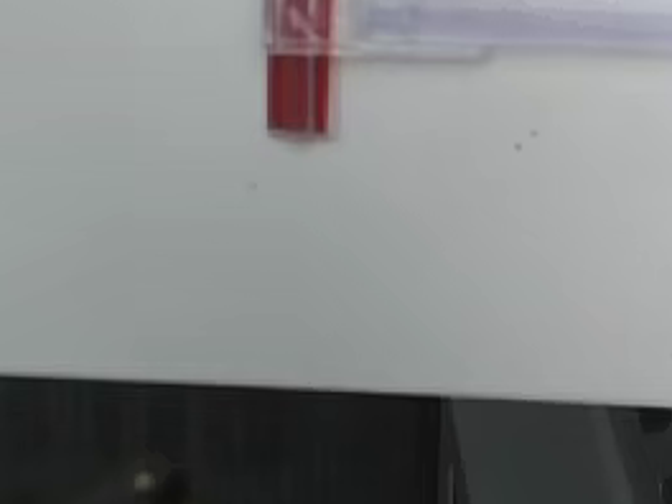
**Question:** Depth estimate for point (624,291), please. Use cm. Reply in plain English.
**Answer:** Seen from the camera, point (624,291) lies at a depth of 21.7cm.

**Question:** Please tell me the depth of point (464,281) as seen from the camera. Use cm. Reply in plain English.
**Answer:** The camera is separated from point (464,281) by 21.9cm.

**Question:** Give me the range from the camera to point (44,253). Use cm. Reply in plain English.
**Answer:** From the viewpoint of this photo, point (44,253) is 22.4cm away.

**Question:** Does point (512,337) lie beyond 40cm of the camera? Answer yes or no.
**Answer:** No.

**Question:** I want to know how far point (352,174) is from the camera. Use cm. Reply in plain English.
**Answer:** In this image, the depth of point (352,174) is roughly 21.5cm.

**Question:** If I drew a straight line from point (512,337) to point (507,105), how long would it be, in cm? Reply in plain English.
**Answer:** Straight-line distance, point (512,337) to point (507,105): 4.2cm.

